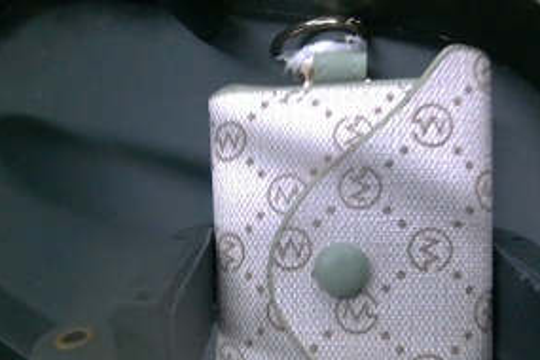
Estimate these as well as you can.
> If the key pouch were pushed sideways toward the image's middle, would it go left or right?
left
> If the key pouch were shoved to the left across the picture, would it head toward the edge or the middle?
the middle
